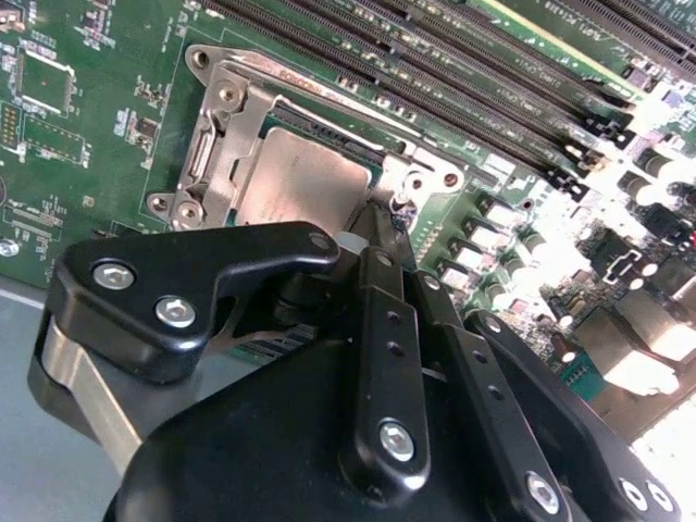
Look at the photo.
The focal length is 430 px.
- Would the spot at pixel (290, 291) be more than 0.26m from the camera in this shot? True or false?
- false
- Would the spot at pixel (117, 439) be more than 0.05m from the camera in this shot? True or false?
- true
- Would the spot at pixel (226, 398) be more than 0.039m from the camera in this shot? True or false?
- true
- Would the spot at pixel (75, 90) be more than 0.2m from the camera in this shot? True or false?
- false
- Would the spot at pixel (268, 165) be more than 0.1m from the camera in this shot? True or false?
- true
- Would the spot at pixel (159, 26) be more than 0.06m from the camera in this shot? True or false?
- true
